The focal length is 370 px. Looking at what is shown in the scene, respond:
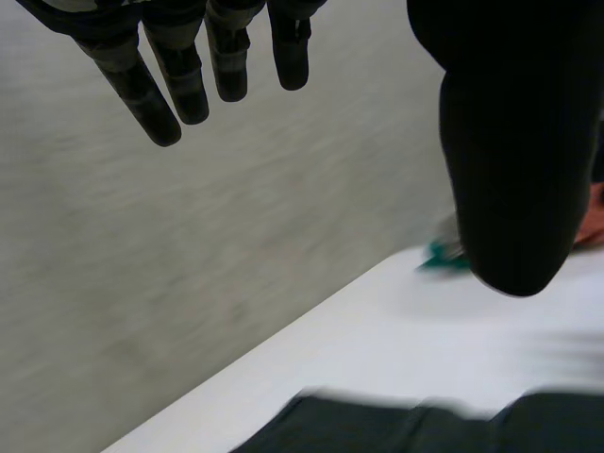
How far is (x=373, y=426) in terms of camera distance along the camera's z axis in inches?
11.40

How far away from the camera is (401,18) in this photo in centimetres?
96.2

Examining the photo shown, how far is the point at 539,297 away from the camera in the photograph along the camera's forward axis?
1.303ft

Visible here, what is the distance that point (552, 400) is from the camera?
0.240m

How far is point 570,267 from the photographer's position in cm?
44.1

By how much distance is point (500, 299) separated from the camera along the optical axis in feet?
1.410

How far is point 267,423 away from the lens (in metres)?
0.354

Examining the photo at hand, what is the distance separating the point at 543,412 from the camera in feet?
0.766

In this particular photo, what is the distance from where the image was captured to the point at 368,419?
11.84 inches
